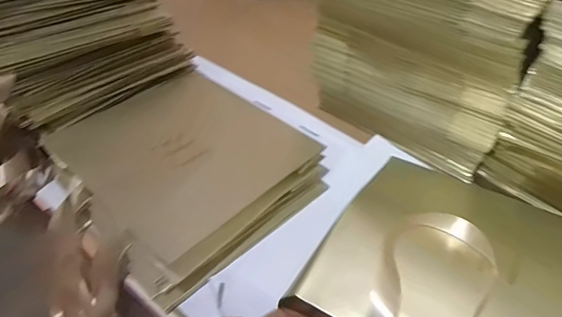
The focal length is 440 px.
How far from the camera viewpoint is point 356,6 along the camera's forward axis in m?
0.586

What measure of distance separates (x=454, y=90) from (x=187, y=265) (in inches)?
16.78

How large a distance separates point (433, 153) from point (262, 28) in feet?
1.756

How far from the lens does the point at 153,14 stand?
0.717m

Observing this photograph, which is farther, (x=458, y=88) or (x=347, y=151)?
(x=347, y=151)

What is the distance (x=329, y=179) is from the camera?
0.703 metres

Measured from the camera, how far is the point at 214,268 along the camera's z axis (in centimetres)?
57.6

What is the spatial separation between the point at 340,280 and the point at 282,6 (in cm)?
80.2

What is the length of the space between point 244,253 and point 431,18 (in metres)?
0.386

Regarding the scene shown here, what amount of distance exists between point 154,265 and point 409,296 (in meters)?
0.311

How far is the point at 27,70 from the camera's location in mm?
607

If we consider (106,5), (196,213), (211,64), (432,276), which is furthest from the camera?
(211,64)

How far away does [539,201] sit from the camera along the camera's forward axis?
0.626m

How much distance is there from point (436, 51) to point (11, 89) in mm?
568

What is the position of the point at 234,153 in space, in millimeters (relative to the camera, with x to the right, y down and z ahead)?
(-67, -7, 644)

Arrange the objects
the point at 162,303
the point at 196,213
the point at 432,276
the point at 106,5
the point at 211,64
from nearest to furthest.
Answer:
the point at 432,276
the point at 162,303
the point at 196,213
the point at 106,5
the point at 211,64

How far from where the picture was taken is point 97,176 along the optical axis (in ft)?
2.042

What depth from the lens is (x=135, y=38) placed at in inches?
27.64

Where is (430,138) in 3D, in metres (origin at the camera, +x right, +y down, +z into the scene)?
(0.234, -0.031, 0.683)

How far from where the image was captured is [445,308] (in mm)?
456

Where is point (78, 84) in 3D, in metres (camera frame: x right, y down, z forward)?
(-0.305, -0.112, 0.663)

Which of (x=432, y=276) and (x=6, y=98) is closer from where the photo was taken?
(x=432, y=276)
